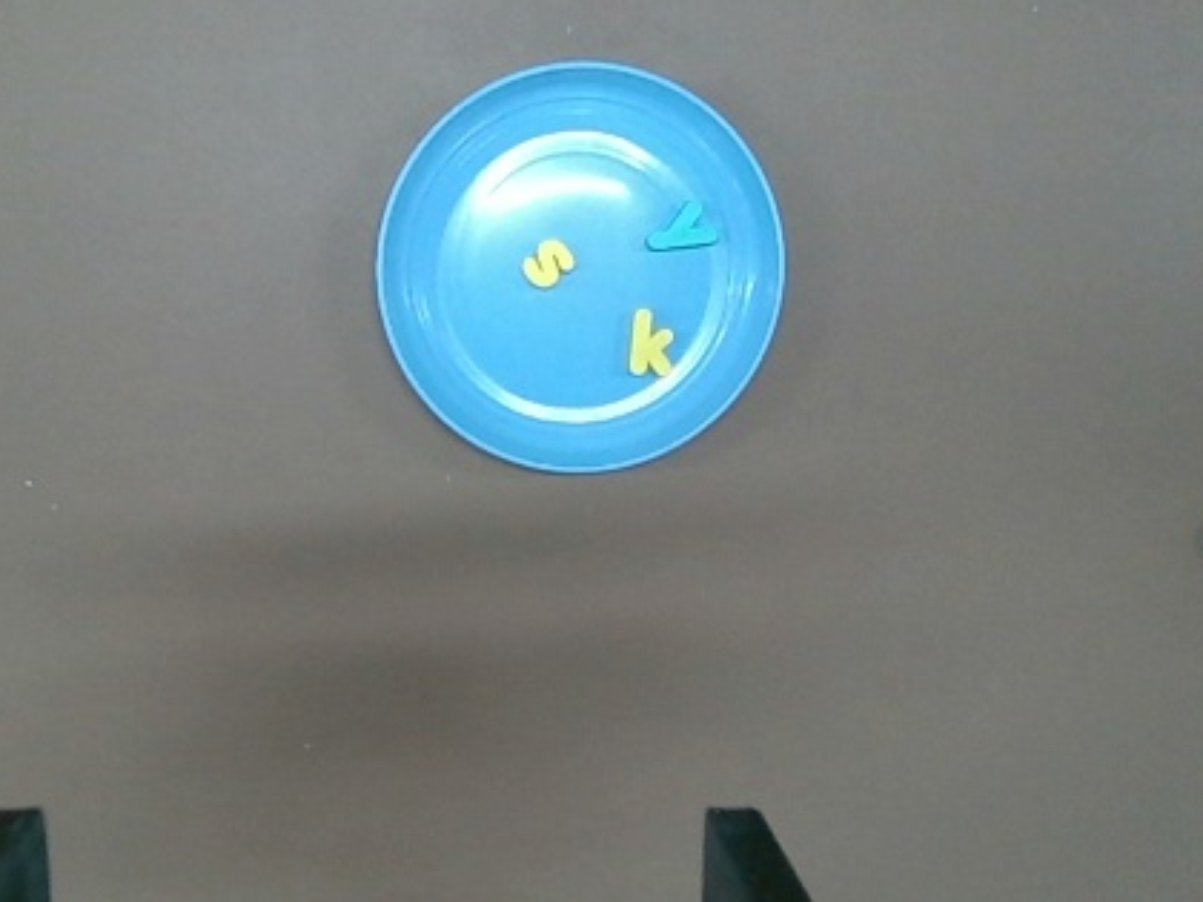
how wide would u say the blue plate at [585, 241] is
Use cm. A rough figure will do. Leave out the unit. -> 20
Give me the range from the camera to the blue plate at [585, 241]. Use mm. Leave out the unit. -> 551
